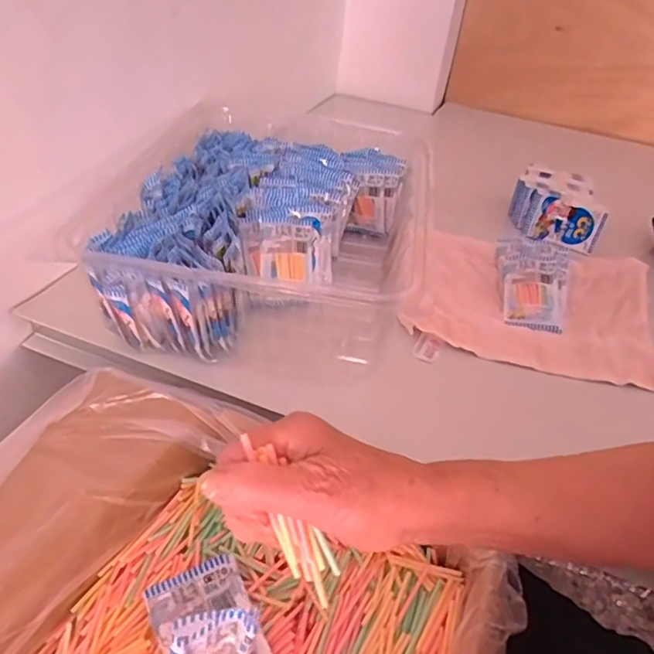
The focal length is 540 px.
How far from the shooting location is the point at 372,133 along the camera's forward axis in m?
0.812

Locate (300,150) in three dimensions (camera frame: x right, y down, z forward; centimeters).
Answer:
(-3.9, -25.6, 78.8)

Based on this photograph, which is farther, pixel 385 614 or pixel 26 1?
pixel 26 1

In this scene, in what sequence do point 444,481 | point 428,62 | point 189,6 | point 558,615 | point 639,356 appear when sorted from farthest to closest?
point 428,62 > point 189,6 > point 639,356 > point 558,615 > point 444,481

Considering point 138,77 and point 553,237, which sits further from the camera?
point 553,237

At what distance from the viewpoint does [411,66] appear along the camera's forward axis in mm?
1361

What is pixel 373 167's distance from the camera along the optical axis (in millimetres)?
750

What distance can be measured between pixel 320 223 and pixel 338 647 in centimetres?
44.8

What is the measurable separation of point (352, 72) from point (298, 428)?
1.357 m

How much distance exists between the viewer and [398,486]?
0.276 m

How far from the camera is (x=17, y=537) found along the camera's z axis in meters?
0.372

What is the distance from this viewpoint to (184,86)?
73.5 centimetres

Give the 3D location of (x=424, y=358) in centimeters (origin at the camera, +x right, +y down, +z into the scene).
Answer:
(10.8, 3.5, 60.8)

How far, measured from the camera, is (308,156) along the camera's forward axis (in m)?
0.770

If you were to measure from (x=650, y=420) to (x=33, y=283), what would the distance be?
0.683m

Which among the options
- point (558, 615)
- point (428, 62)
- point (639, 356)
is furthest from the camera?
point (428, 62)

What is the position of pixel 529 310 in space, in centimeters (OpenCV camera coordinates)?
(25.0, -2.0, 67.1)

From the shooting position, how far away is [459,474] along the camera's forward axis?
0.294 metres

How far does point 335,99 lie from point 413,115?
19.0 centimetres

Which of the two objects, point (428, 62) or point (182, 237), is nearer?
point (182, 237)

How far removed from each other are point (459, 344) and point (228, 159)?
0.385 metres

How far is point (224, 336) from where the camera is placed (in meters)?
0.567

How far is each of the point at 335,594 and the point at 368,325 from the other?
0.274 metres
